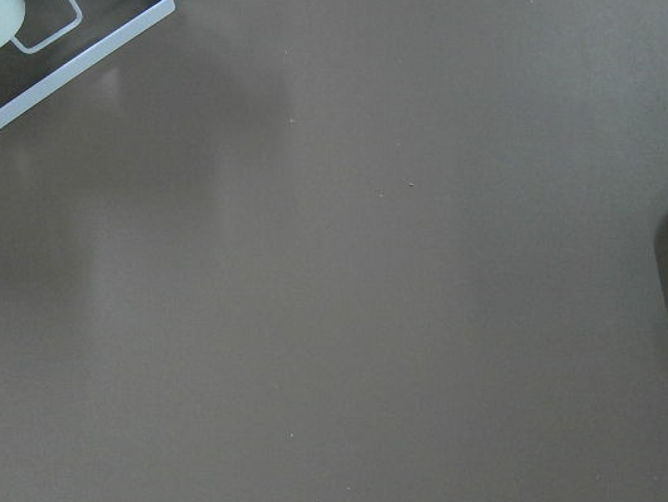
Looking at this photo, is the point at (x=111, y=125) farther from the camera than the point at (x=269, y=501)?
yep
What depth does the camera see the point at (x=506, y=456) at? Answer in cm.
33.9 cm
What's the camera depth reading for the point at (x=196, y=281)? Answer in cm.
35.7 cm
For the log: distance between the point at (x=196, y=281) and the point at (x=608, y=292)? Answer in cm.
26.0 cm
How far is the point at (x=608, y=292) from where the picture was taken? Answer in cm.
37.1 cm
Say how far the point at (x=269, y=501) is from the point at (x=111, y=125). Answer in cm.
25.1 cm
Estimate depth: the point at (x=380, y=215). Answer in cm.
37.5 cm
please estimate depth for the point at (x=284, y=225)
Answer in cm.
37.0 cm
